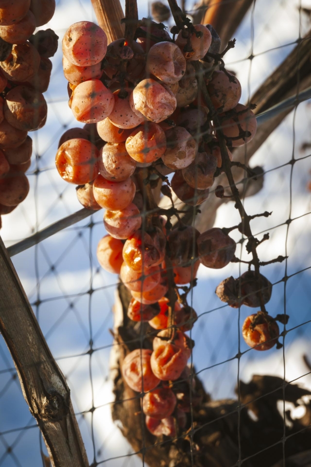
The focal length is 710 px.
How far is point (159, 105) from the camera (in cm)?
20.7
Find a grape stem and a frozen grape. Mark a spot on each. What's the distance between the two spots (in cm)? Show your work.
Grape stem: pixel (231, 180), depth ≈ 24.2 cm
Frozen grape: pixel (85, 44), depth ≈ 20.5 cm
Offset across the image ≈ 5.9 cm
Depth offset = 24.2 - 20.5 = 3.7 cm
Straight-line distance = sqrt(offset across the image^2 + depth offset^2) = sqrt(5.9^2 + 3.7^2) = 7.0 cm
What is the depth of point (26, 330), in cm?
21.8
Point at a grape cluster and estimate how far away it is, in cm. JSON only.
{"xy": [134, 160], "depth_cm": 22.6}
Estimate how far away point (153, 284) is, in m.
0.252
